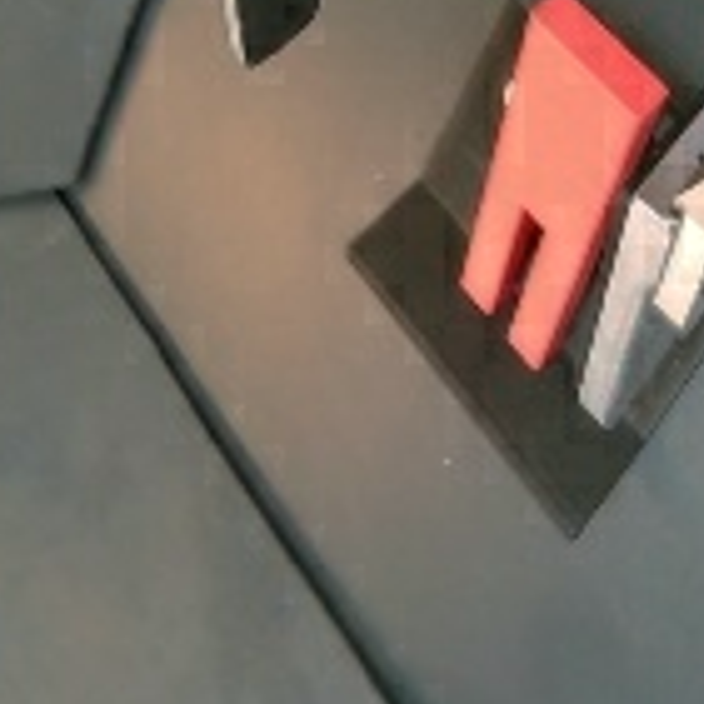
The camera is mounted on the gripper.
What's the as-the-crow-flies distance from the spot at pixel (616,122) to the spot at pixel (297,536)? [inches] roughly 9 inches
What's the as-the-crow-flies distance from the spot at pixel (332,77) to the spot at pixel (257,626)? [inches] roughly 8 inches
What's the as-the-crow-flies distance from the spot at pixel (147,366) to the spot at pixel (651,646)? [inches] roughly 10 inches
